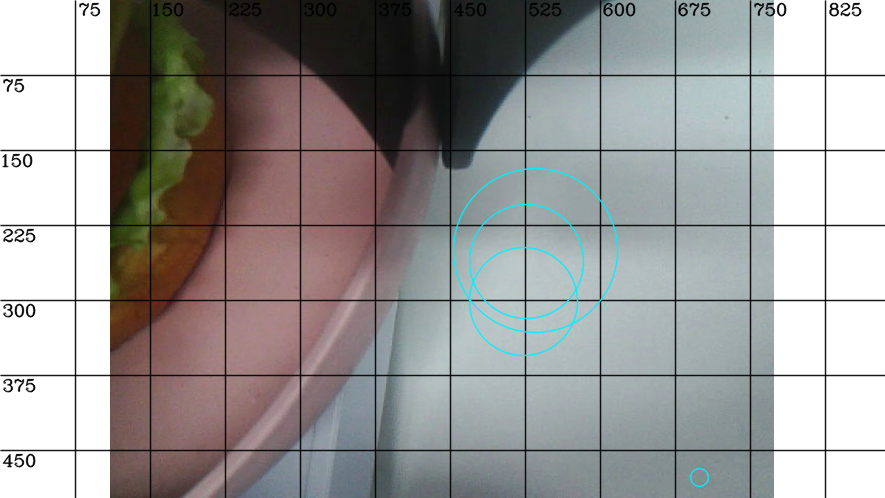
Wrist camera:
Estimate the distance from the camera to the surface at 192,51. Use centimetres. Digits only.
14.2
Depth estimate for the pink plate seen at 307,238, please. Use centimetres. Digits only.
13.8
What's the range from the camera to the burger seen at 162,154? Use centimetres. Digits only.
13.5
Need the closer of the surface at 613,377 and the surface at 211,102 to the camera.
surface at 211,102
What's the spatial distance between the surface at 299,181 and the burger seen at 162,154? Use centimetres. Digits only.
2.9
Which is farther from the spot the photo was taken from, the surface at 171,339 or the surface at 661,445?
surface at 661,445
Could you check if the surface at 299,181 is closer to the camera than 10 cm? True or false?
false
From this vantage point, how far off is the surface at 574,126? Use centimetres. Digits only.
20.3
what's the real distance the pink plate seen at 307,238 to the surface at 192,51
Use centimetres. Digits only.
4.9
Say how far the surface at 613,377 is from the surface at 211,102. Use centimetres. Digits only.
13.1
